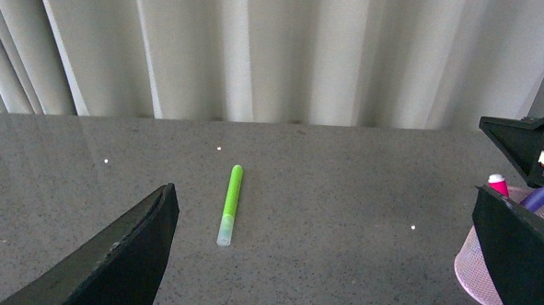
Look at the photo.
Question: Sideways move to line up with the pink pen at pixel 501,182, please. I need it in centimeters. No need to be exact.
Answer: Right 18 centimeters

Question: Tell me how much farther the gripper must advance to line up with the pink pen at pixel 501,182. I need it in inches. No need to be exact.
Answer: 7 inches

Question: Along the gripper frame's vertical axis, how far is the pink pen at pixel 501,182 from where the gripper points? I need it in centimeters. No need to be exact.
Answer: Down 13 centimeters

